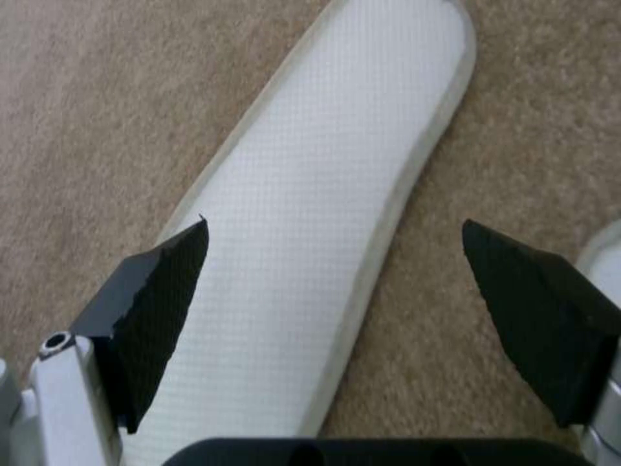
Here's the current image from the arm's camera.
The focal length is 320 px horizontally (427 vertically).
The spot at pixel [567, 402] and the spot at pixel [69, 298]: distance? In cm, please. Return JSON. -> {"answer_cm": 29.9}
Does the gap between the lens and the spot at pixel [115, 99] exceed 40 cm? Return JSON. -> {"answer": false}
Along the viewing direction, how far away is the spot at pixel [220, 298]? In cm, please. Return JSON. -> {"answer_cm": 16.5}
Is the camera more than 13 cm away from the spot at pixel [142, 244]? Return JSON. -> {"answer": true}
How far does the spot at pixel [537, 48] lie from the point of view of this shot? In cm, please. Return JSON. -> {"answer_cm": 16.0}
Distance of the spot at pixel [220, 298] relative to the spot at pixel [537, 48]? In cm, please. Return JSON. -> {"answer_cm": 19.5}
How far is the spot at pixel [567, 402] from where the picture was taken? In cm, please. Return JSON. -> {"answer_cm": 7.3}
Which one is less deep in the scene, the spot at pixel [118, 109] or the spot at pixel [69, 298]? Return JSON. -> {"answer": "spot at pixel [69, 298]"}
